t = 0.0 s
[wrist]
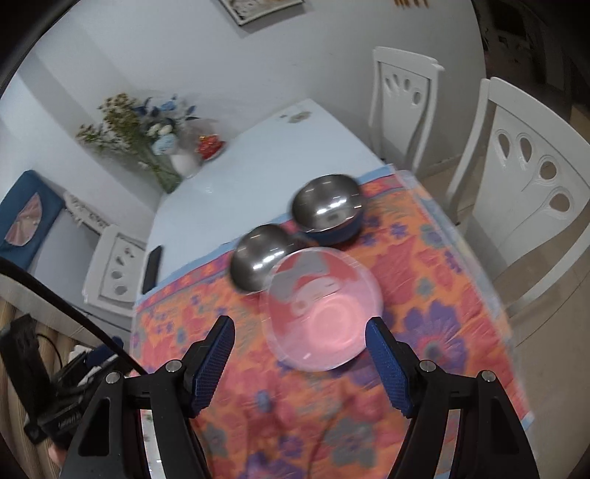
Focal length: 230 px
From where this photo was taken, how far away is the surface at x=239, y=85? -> About 66.0cm.
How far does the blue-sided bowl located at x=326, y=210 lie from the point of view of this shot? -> About 36.9cm.
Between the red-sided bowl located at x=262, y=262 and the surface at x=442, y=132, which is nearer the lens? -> The red-sided bowl located at x=262, y=262.
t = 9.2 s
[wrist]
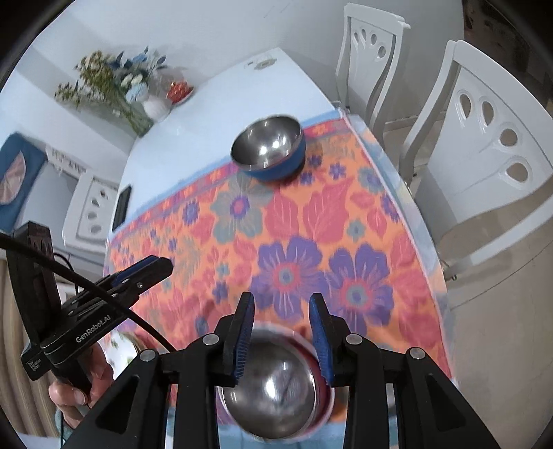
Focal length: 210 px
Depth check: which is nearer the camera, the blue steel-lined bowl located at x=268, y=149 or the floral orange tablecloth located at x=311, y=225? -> The floral orange tablecloth.
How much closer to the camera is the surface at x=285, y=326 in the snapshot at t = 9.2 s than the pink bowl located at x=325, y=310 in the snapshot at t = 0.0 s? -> 4.8cm.
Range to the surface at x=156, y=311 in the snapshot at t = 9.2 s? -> About 35.8cm.
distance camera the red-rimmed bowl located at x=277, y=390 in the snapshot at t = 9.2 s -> About 17.7cm.
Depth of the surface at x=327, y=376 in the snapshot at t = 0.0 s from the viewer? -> About 26.4cm.
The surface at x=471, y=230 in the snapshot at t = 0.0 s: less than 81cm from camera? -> Yes.
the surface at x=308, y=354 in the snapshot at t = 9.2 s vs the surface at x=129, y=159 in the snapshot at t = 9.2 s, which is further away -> The surface at x=129, y=159 in the snapshot at t = 9.2 s.
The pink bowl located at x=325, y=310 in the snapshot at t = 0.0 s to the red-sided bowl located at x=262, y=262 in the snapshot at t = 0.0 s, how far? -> About 13.4cm.
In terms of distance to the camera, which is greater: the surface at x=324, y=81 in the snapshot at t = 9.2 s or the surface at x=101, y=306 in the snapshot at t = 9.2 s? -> The surface at x=324, y=81 in the snapshot at t = 9.2 s.
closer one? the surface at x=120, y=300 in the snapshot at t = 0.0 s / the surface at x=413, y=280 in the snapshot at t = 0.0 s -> The surface at x=413, y=280 in the snapshot at t = 0.0 s.
